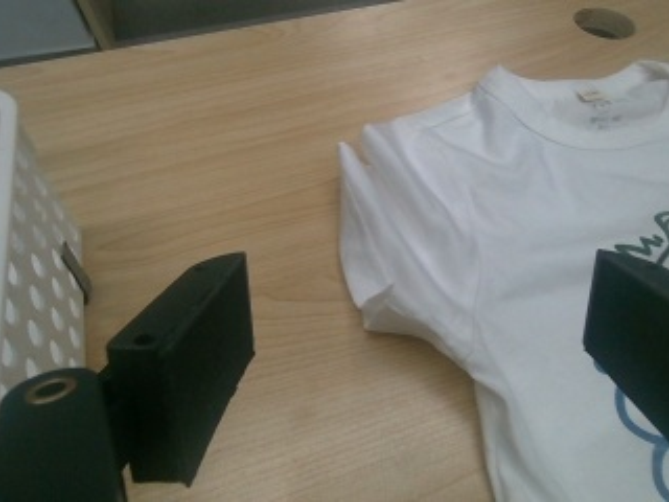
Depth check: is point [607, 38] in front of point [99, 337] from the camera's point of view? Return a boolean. False
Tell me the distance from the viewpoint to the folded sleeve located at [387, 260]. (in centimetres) About 22.1 centimeters
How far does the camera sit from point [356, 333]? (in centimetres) About 20.3 centimeters
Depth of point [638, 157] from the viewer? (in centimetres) About 26.1 centimeters
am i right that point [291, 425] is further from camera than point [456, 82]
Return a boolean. False
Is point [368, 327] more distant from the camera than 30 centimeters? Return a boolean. False
